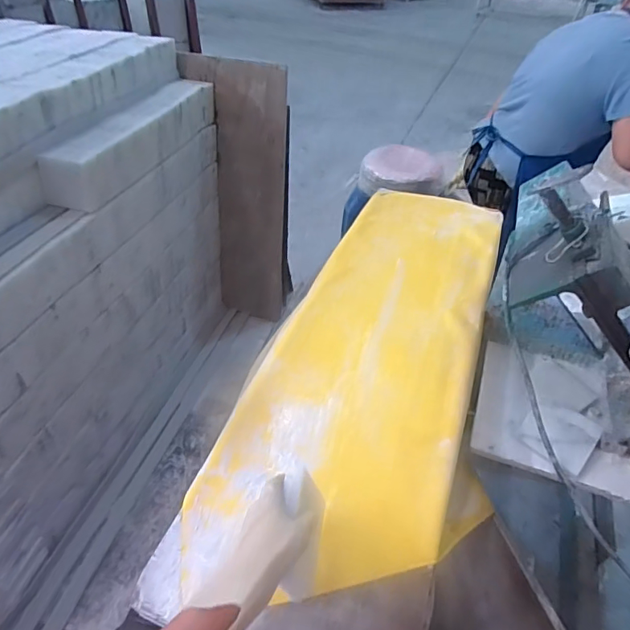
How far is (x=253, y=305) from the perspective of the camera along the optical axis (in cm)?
167.3

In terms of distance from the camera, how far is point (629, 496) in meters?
0.681

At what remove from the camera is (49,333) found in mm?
912

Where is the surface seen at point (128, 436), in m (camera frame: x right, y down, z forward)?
(-0.491, 0.320, 1.230)

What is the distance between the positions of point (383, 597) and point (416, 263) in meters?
0.635

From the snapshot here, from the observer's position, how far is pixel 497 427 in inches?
30.03

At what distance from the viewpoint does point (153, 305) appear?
4.123 ft

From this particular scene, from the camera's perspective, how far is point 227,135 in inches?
54.26

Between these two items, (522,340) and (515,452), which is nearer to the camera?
(515,452)

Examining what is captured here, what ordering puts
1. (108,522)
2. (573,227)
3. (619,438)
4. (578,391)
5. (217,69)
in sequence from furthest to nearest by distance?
(217,69)
(108,522)
(578,391)
(619,438)
(573,227)

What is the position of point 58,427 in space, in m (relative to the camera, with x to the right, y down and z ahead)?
(-0.540, 0.237, 0.983)

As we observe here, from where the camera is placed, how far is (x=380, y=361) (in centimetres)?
78.2

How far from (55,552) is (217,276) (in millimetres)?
898

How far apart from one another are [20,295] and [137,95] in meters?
0.646

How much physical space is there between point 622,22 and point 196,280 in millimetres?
1314

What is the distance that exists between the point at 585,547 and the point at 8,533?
4.028 ft

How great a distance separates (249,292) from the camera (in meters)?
1.649

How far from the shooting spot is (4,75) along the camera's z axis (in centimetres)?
100.2

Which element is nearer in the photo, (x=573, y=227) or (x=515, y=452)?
(x=573, y=227)

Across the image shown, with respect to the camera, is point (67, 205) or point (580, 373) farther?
point (67, 205)

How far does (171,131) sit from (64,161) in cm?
31.7

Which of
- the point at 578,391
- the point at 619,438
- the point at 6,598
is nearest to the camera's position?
the point at 619,438

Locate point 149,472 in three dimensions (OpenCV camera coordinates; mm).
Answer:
(-428, 407, 1212)
